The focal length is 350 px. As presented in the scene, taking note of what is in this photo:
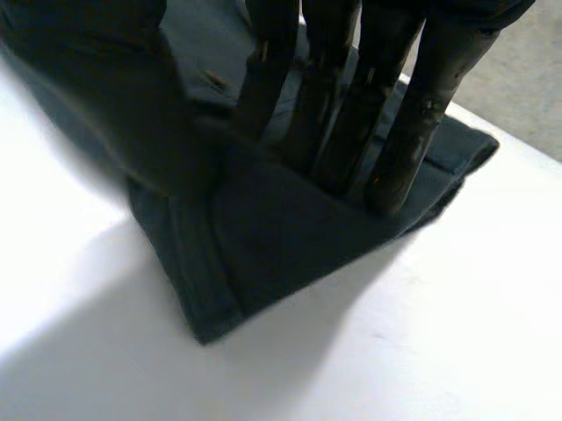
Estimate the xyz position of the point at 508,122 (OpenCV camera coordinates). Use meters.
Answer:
(0.393, -0.145, 0.583)

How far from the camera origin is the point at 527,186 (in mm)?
445

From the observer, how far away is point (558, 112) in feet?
1.791

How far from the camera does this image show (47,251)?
23.2 centimetres

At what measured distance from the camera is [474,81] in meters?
0.586

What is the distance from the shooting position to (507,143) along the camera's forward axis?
1.786 feet

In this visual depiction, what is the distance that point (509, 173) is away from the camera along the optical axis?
0.457 metres

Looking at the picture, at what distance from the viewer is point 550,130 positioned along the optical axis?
0.559 m

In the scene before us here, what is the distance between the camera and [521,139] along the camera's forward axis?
0.581 m

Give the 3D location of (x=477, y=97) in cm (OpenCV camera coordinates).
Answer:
(34.4, -19.0, 59.2)

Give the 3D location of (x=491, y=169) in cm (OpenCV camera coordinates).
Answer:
(28.2, -5.0, 45.4)

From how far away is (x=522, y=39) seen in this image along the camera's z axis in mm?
534
